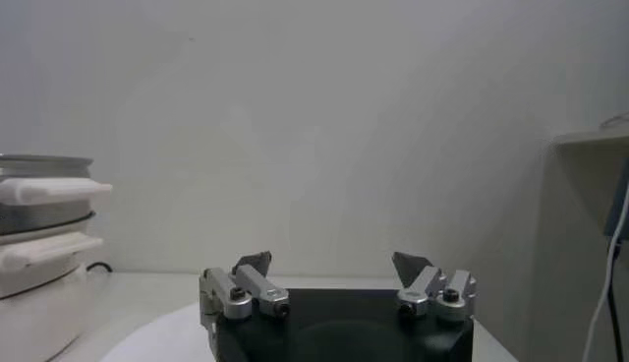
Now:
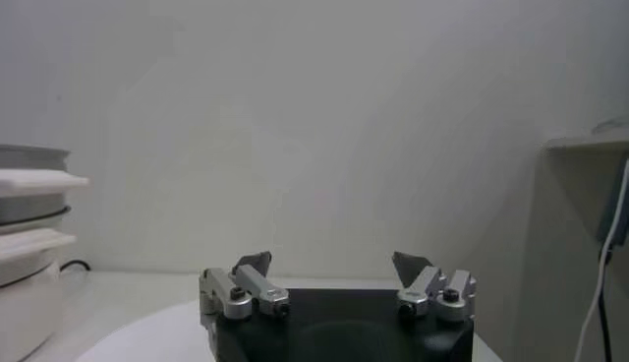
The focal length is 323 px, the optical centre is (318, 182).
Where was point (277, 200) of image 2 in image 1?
[288, 201]
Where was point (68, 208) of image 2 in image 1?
[93, 213]
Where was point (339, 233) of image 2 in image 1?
[349, 233]
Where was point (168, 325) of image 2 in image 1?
[187, 322]
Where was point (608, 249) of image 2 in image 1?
[617, 243]
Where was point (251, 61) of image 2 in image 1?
[259, 67]
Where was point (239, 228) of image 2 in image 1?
[251, 230]
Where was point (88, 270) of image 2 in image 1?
[110, 271]
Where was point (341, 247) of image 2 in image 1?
[351, 246]
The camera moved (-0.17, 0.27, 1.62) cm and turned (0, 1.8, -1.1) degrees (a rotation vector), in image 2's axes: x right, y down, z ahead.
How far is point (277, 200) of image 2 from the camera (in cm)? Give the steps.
Match in image 1: (288, 201)
Lens distortion: small
With the camera's turn undone = (288, 201) rotated by (0, -1.8, 1.1) degrees = (277, 200)
Disparity in x = 277 − 277 = 0 px, too small to triangulate
Estimated depth ≈ 62.1 cm
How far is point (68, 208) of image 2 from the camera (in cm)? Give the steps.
Match in image 1: (93, 213)
Lens distortion: small
With the camera's turn undone = (93, 213) rotated by (0, -1.8, 1.1) degrees = (77, 209)
Disparity in x = 77 − 68 = 9 px, too small to triangulate
Estimated depth ≈ 39.1 cm
